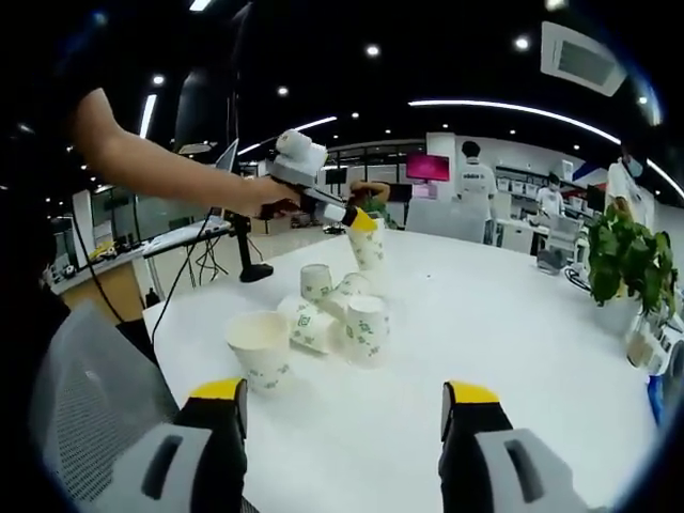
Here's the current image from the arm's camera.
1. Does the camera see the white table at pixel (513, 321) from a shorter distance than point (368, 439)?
nope
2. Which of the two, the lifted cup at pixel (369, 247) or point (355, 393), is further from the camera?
the lifted cup at pixel (369, 247)
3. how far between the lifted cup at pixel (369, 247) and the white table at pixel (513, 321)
0.335 m
